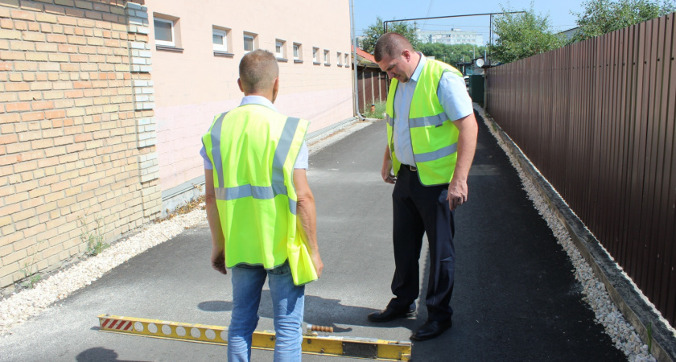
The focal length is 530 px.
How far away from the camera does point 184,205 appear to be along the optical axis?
789cm

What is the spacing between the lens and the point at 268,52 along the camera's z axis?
2602 mm

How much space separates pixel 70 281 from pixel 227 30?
272 inches

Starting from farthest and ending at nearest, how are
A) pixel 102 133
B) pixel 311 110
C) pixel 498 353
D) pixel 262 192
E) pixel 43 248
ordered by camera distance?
pixel 311 110 → pixel 102 133 → pixel 43 248 → pixel 498 353 → pixel 262 192

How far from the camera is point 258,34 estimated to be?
1229cm

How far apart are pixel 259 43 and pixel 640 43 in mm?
9523

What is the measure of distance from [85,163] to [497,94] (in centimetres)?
1501

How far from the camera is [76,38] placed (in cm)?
570

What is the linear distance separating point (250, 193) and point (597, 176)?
13.2 ft

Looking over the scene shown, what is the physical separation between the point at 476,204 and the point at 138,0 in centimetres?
534

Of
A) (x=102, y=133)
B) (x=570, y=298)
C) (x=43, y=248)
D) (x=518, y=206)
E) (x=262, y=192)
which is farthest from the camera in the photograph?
(x=518, y=206)

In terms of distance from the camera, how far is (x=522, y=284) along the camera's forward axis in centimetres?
456

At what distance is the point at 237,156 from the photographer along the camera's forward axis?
245 cm

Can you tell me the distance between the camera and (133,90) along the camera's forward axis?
6695mm

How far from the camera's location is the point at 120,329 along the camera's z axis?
12.5 feet

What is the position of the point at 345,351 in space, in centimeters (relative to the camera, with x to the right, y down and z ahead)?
(5, 108, 339)

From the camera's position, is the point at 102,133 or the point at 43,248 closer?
the point at 43,248

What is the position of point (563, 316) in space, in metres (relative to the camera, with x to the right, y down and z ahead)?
(1.65, 0.99, 3.92)

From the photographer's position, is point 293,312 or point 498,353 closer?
point 293,312

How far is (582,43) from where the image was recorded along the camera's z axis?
6.08m

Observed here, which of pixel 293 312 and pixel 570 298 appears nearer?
pixel 293 312

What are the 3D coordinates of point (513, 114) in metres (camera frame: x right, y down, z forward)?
(4.28, -1.62, 13.06)

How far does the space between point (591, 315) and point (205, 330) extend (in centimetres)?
275
